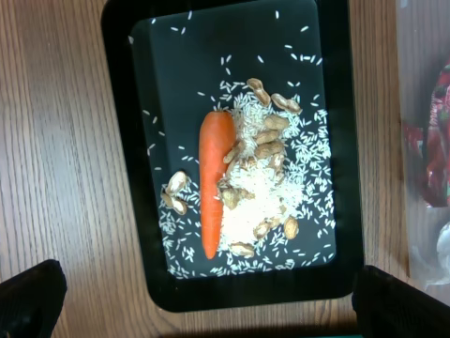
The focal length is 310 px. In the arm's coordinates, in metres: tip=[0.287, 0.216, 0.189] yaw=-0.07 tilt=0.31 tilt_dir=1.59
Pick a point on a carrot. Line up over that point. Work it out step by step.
Carrot: at (215, 178)
Going straight down, the gripper lands at: (214, 181)
Error right in the picture ≈ 0.000 m
Error up in the picture ≈ 0.002 m
Picture right, in the arm's axes = (cos(yaw), sin(yaw)) = (cos(-0.07), sin(-0.07)) = (0.998, -0.070)
Picture up, in the arm's axes = (-sin(yaw), cos(yaw)) = (0.070, 0.998)
Move = error right × picture right + error up × picture up = 0.000 × (0.998, -0.070) + 0.002 × (0.070, 0.998) = (0.000, 0.002) m
Target = tip + move = (0.287, 0.216) + (0.000, 0.002) = (0.287, 0.218) m
Distance to move = √(0.000² + 0.002²) = 0.002 m
Already lined up (within 0.02 m)? 0.002 < 0.02, so yes
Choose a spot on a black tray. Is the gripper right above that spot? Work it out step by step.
Black tray: at (127, 113)
Going straight down, the gripper lands at: (214, 181)
Error right in the picture ≈ -0.079 m
Error up in the picture ≈ 0.058 m
Picture right, in the arm's axes = (cos(yaw), sin(yaw)) = (cos(-0.07), sin(-0.07)) = (0.998, -0.070)
Picture up, in the arm's axes = (-sin(yaw), cos(yaw)) = (0.070, 0.998)
Move = error right × picture right + error up × picture up = -0.079 × (0.998, -0.070) + 0.058 × (0.070, 0.998) = (-0.075, 0.063) m
Target = tip + move = (0.287, 0.216) + (-0.075, 0.063) = (0.212, 0.279) m
Distance to move = √((-0.075)² + 0.063²) = 0.098 m
Lined up (within 0.02 m)? 0.098 ≥ 0.02, so no
